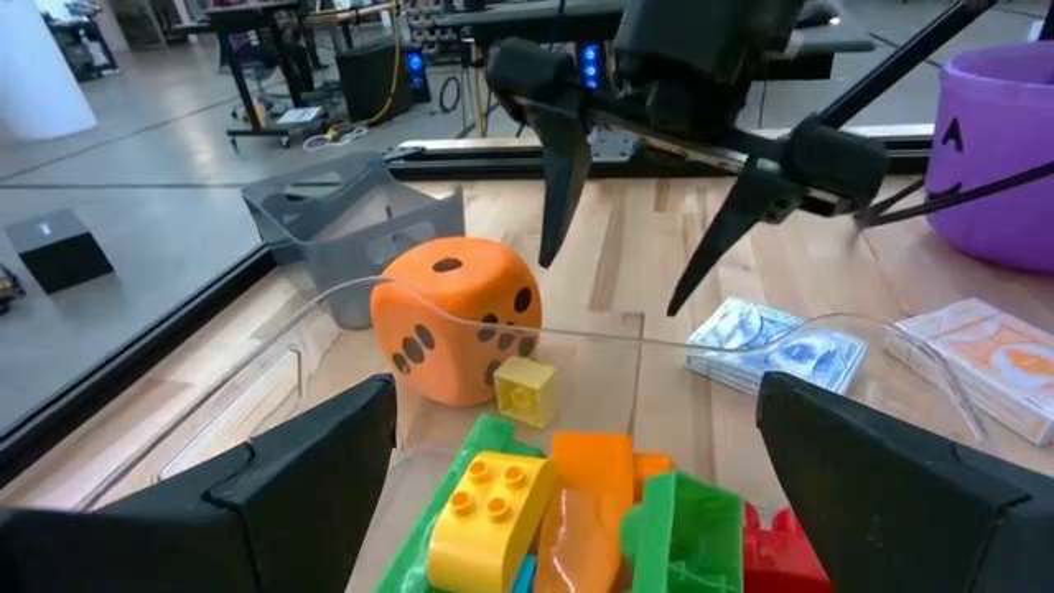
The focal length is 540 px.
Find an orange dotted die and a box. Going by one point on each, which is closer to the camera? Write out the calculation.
Orange dotted die: at (463, 272), depth ≈ 31.2 cm
Box: at (56, 246), depth ≈ 248.0 cm
Compare the depths: 31.2 < 248.0
Closer to the camera: orange dotted die
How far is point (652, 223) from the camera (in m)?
0.523
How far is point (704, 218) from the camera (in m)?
0.518
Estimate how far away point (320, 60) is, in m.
4.679
